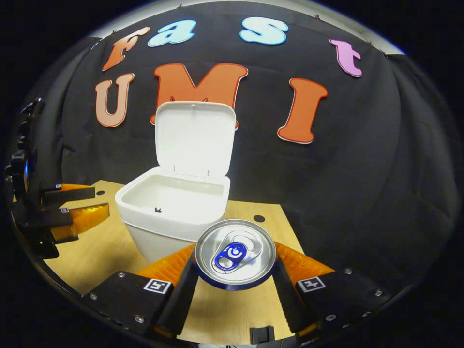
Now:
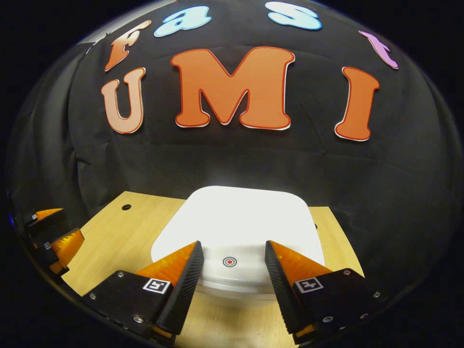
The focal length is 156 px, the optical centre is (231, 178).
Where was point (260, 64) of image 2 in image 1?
[218, 78]
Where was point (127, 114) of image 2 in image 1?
[112, 111]
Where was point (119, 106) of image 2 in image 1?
[108, 103]
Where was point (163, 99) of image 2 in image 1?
[143, 102]
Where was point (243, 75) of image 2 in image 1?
[204, 87]
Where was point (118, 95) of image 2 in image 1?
[108, 93]
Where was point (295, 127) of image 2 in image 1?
[244, 129]
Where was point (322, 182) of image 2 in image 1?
[269, 179]
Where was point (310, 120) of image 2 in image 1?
[256, 124]
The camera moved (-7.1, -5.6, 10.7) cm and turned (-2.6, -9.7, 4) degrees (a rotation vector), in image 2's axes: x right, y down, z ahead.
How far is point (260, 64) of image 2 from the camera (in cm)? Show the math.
In image 1: (218, 78)
Lens distortion: too large to triangulate
Depth: about 29.6 cm
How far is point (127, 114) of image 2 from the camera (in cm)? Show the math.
In image 1: (112, 111)
Lens distortion: too large to triangulate
Depth: about 44.9 cm
